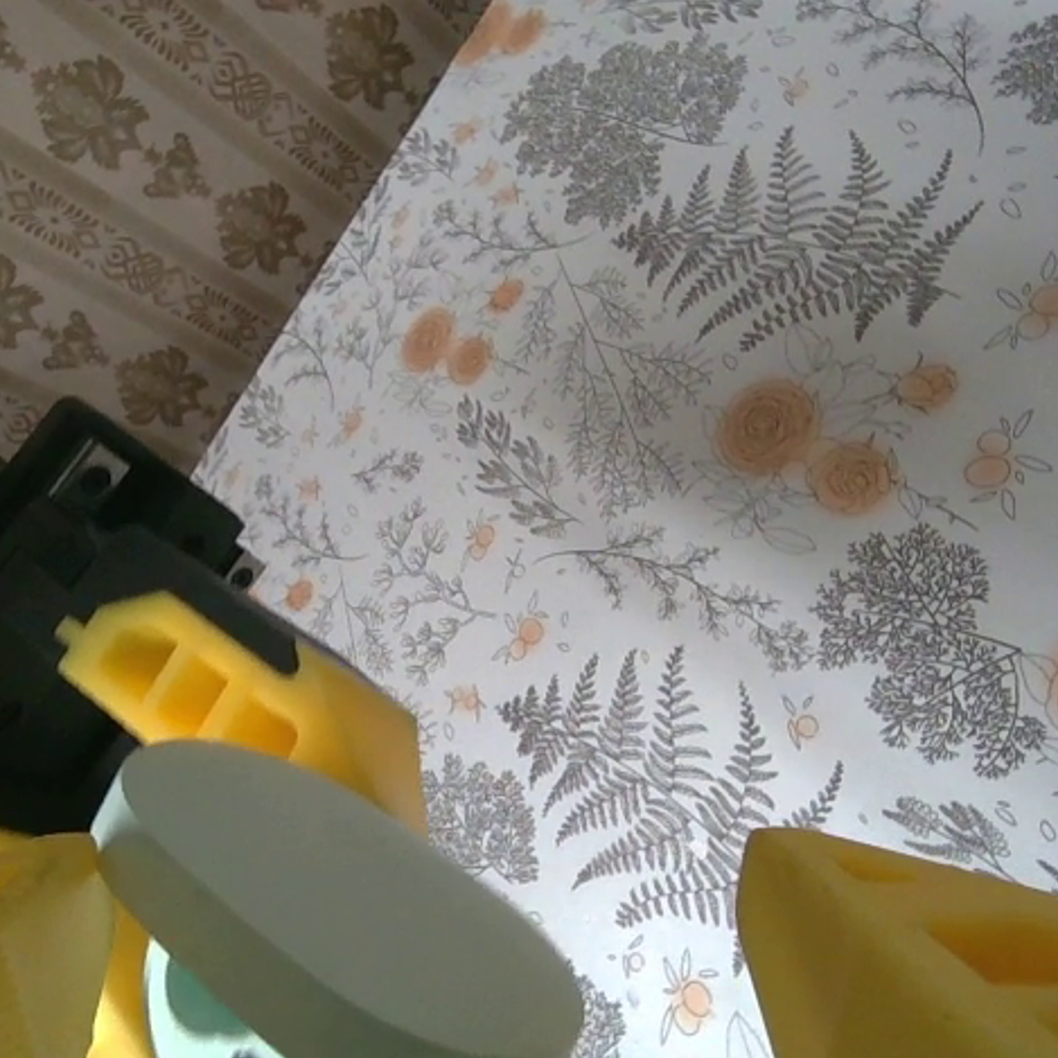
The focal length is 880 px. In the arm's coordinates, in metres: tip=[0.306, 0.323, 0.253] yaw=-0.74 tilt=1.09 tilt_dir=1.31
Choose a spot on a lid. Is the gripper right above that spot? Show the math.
Lid: pixel (344, 914)
Spot straight below the gripper: (961, 931)
Offset right in the picture ~ -0.007 m
Offset up in the picture ~ -0.003 m
Picture right, in the arm's axes = (cos(yaw), sin(yaw)) = (cos(-0.74), sin(-0.74)) = (0.738, -0.674)
Picture up, in the arm's axes = (-sin(yaw), cos(yaw)) = (0.674, 0.738)
Move = offset right * picture right + offset up * picture up = -0.007 * (0.738, -0.674) + (-0.003) * (0.674, 0.738) = (-0.007, 0.003) m
New position = tip + move = (0.306, 0.323) + (-0.007, 0.003) = (0.299, 0.326) m
Length of the move = sqrt((-0.007)**2 + 0.003**2) = 0.008 m
Lined up (within 0.02 m)? 0.008 < 0.02, so yes
